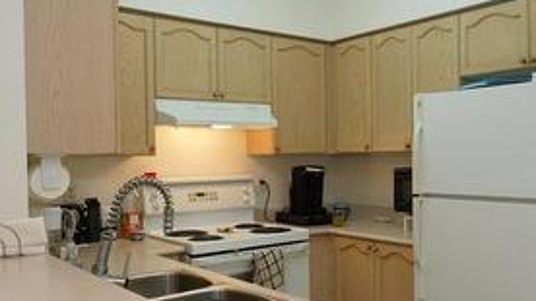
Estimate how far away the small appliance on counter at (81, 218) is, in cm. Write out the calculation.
Edge pixels: (87, 197), (87, 244)
Real size ≈ 22.9 cm
Apparent size = 244 - 197 = 47 px
Focal length ≈ 560 px
Depth = focal length × real size / apparent size = 560 × 22.9 / 47 = 272.9 cm
